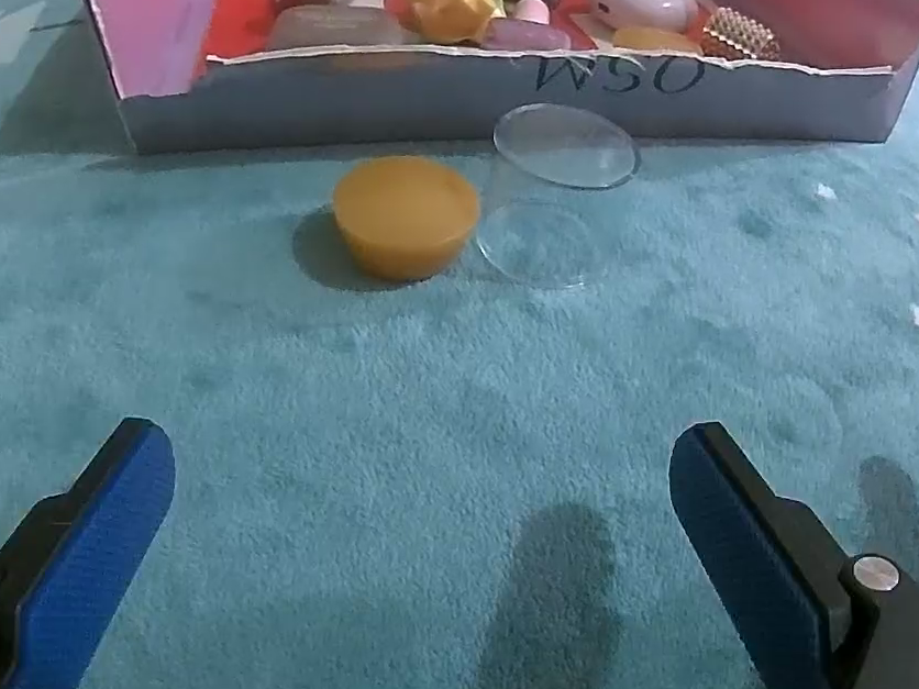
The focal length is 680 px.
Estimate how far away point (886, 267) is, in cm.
18.9
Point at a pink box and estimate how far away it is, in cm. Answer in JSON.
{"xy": [841, 15], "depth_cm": 26.9}
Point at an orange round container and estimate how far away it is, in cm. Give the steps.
Pixel: (408, 213)
Edge pixels: (335, 219), (477, 219)
Size in pixels = 477 − 335 = 142 px
True size ≈ 3.5 cm
Depth = focal length × true size / size in pixels = 680 × 3.5 / 142 = 16.8 cm
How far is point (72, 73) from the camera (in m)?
0.251
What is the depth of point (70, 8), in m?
0.304
